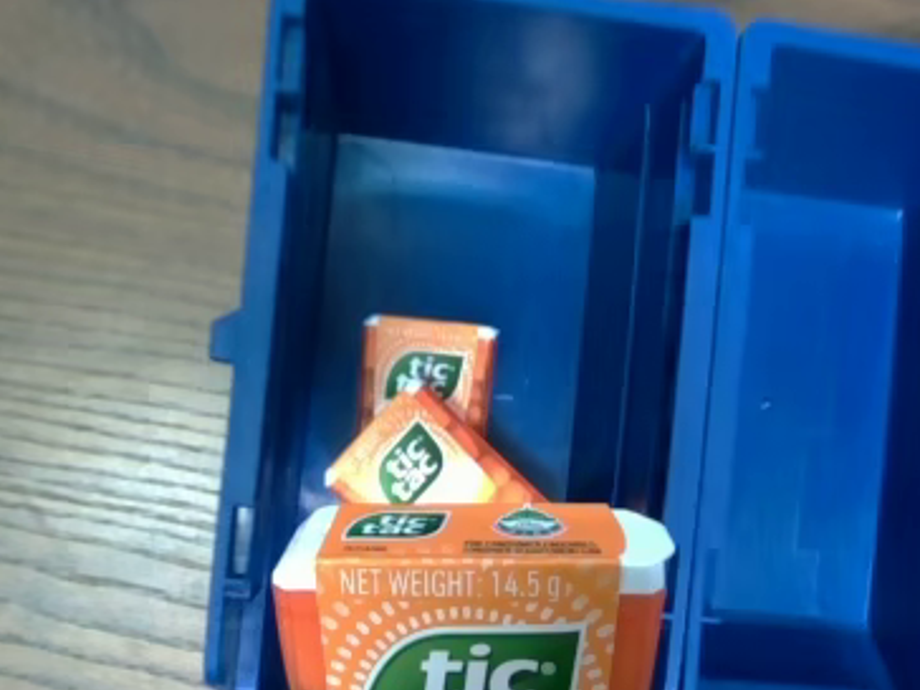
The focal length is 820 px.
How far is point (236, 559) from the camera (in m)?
0.161
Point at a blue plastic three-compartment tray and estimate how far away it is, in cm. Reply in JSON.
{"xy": [868, 271], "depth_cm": 26.2}
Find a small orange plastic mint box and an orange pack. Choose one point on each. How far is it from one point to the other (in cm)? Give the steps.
Small orange plastic mint box: at (425, 352), depth ≈ 21.1 cm
Orange pack: at (468, 615), depth ≈ 6.7 cm
Difference in the image plane ≈ 3.8 cm
Depth difference = 21.1 − 6.7 = 14.4 cm
Straight-line distance = √(difference in the image plane² + depth difference²) = √(3.8² + 14.4²) = 14.9 cm
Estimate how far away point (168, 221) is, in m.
0.242
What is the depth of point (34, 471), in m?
0.236
